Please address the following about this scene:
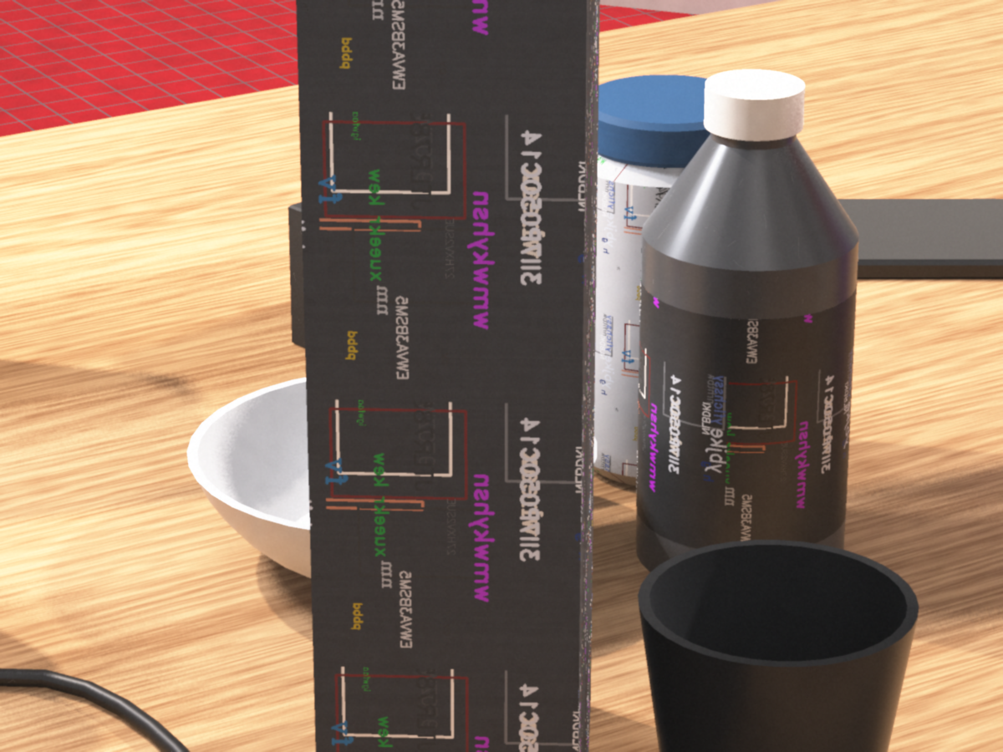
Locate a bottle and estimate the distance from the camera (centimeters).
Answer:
(745,335), 93.0 centimeters

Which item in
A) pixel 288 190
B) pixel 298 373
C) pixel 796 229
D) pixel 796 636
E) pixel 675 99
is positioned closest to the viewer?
pixel 796 636

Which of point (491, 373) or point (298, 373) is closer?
point (491, 373)

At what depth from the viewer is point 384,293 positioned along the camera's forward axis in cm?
64.5

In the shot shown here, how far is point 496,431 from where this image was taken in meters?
0.656

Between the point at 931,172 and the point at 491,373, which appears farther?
the point at 931,172

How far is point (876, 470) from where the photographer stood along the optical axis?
1.053m

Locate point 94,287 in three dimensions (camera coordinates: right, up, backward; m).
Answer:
(-0.159, 0.034, -1.211)

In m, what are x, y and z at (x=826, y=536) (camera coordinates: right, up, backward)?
(0.102, -0.050, -0.968)

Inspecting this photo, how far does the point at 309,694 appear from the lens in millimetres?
906

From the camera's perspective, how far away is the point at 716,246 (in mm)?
926

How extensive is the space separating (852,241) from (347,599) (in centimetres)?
31.6

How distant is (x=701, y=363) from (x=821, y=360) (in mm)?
37

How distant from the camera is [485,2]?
0.620m

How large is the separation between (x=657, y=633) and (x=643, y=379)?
193mm

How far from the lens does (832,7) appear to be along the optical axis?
157.6cm

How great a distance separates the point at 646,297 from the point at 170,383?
0.239 m

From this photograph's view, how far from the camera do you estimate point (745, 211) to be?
926 mm
